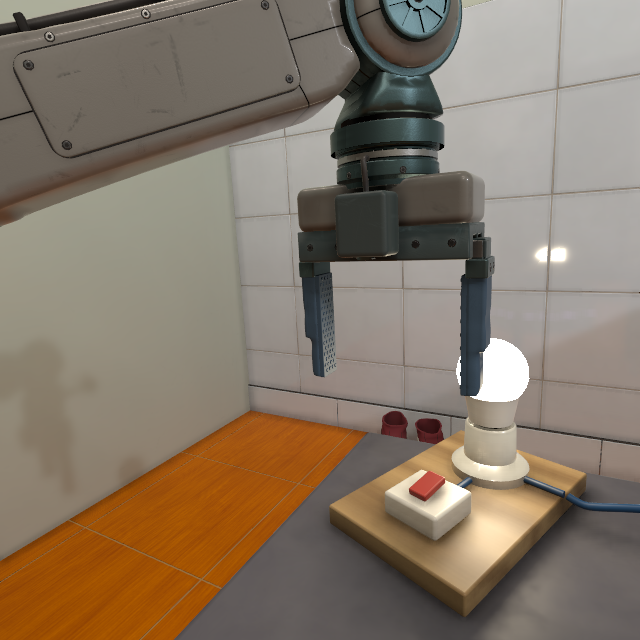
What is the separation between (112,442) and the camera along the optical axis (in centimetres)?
123.6

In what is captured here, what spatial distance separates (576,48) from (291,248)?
3.143 ft

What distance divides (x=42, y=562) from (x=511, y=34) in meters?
1.687

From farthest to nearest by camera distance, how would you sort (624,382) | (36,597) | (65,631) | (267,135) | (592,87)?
1. (267,135)
2. (624,382)
3. (592,87)
4. (36,597)
5. (65,631)

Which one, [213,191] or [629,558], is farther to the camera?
[213,191]

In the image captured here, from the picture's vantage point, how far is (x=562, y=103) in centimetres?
109.1

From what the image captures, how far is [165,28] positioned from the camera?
20.5 centimetres

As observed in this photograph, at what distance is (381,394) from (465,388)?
4.088 feet

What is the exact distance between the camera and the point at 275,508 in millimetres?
1137

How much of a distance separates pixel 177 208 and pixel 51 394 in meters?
0.658

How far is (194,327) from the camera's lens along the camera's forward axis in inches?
58.67

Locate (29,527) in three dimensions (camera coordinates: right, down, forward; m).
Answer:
(-0.694, 0.495, 1.050)

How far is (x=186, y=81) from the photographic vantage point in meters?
0.211

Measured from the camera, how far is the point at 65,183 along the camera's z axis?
20.5 centimetres

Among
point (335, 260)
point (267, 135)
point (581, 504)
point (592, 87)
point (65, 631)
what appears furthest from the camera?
point (267, 135)

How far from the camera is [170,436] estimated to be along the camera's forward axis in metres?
1.422

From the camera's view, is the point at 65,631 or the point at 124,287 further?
the point at 124,287

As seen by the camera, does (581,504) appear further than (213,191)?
No

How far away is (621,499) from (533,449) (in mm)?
981

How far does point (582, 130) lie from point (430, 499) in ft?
3.641

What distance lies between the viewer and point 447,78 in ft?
3.952

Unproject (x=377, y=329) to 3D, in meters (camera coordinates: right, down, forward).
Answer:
(0.190, 0.031, 1.453)

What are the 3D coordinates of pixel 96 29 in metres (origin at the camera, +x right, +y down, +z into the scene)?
(-0.100, -0.130, 0.197)
